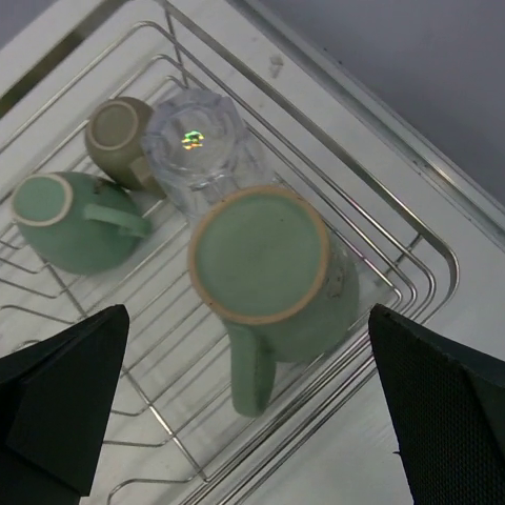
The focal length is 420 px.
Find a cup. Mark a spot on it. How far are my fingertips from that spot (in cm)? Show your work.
Where the fingertips would meet: at (245, 308), depth: about 14.9 cm
Cup: at (116, 126), depth: about 30.5 cm
Forward = object depth - fingertip depth = 30.5 - 14.9 = 15.6 cm
Right of the fingertips: about -9.7 cm
Down from the fingertips: about -11.6 cm
Straight-line distance = sqrt(forward^2 + right^2 + down^2) = sqrt(15.6^2 + (-9.7)^2 + (-11.6)^2) = 21.7 cm
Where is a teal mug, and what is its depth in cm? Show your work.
Pixel: (78, 220)
Edges: (33, 175), (121, 262)
Size in pixels = sqrt((121 - 33)^2 + (262 - 175)^2) = 124 px
Actual size: about 9.0 cm
Depth = focal length * actual size / size in pixels = 420 * 9.0 / 124 = 30.5 cm
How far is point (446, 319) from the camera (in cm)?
31.3
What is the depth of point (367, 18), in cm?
35.8
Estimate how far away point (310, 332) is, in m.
0.236
